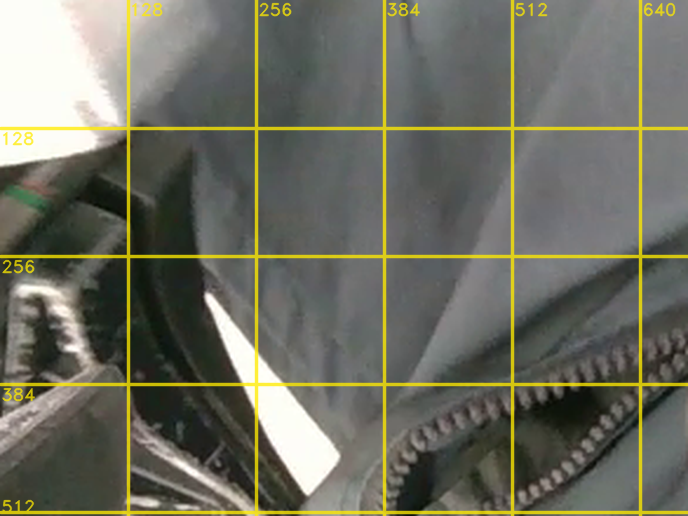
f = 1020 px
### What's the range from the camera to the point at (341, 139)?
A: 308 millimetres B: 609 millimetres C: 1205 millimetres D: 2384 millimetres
A

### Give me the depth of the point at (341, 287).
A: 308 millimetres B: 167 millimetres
A

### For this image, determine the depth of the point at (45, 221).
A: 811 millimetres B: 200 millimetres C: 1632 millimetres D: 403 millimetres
B

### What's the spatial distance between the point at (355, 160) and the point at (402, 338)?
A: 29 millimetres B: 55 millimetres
B

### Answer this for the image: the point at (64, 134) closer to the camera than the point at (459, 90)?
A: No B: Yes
B

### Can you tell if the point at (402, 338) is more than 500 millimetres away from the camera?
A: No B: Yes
A

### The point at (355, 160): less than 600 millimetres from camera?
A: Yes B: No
A

